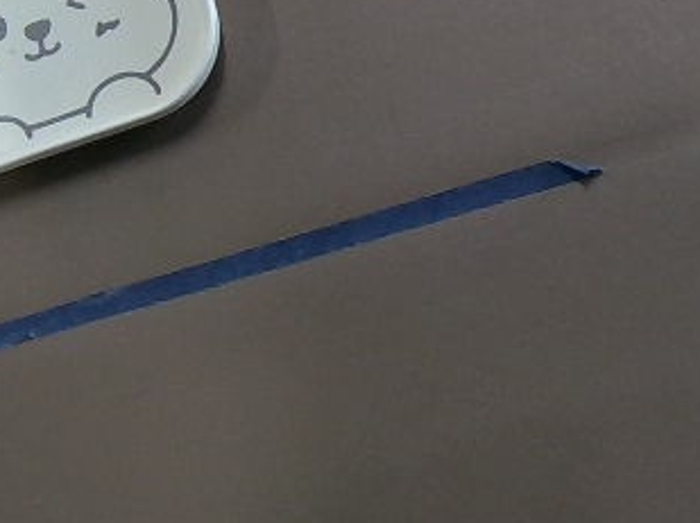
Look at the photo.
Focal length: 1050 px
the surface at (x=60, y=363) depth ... 408 mm
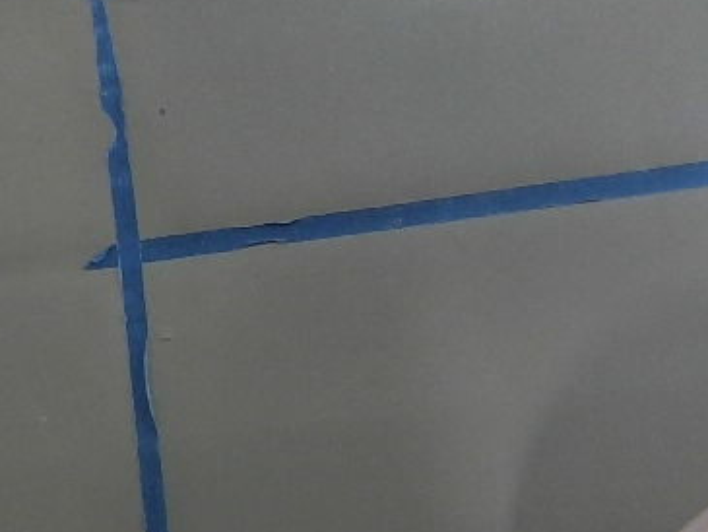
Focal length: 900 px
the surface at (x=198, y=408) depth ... 372 mm
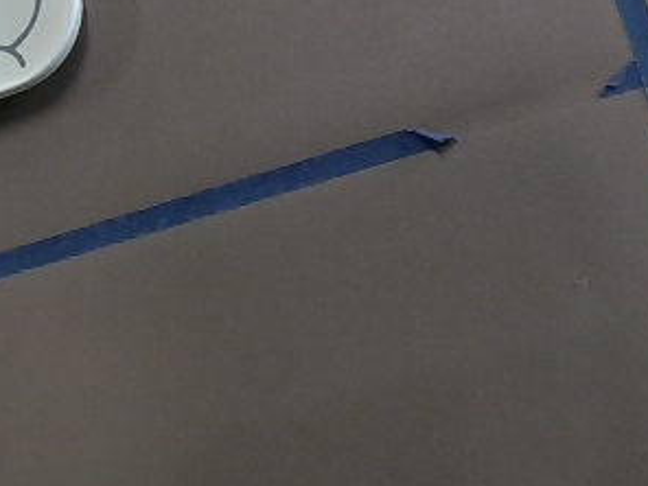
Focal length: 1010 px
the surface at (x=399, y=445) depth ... 362 mm
